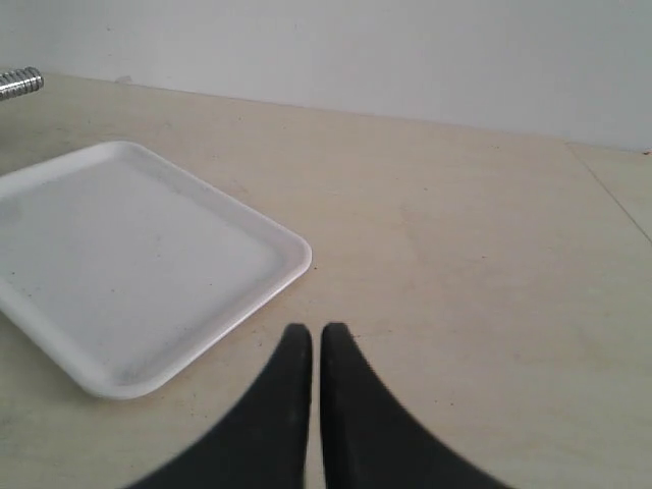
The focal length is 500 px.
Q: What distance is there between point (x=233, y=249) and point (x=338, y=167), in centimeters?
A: about 18.3 centimetres
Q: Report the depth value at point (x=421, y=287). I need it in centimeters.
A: about 39.7 centimetres
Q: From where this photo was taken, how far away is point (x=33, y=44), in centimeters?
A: about 63.8 centimetres
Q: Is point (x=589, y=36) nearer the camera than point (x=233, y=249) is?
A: nope
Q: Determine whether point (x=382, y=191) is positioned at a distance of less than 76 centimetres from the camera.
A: yep
